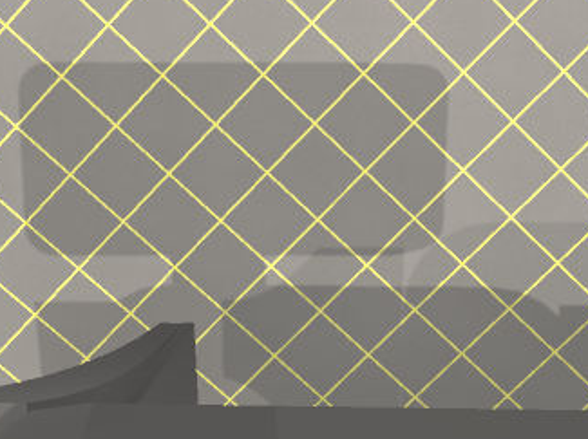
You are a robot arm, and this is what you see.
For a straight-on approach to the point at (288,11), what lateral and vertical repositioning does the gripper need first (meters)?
left 0.02 m, up 0.06 m
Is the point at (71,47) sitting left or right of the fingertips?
left
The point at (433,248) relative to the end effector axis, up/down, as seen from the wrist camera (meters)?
up 0.02 m
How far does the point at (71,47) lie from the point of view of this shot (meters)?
0.13 m
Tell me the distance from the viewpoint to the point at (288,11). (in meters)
0.13 m
